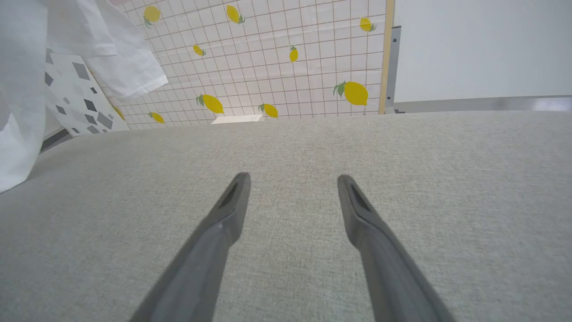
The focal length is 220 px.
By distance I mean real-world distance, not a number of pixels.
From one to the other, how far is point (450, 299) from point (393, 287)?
89 millimetres

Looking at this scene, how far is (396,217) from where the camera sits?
15.9cm

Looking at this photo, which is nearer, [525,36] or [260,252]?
[260,252]

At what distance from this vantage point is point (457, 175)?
0.600ft

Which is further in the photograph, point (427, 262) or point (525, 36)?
point (525, 36)

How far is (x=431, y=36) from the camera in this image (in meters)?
0.772

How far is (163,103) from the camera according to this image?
102.6 cm

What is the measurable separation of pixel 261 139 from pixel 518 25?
999 mm

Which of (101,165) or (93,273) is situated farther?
(101,165)

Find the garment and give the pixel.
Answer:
(67, 49)

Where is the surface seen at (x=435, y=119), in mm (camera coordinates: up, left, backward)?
(53, -194, -281)

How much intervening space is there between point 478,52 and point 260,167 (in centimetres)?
98.0

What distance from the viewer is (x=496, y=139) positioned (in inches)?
8.66

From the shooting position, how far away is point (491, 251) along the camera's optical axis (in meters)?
0.127

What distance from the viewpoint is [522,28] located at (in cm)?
68.8

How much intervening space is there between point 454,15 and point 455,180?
2.814 ft

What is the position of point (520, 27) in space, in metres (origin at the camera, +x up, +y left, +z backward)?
(0.448, -0.795, -0.688)

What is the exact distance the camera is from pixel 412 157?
215 mm
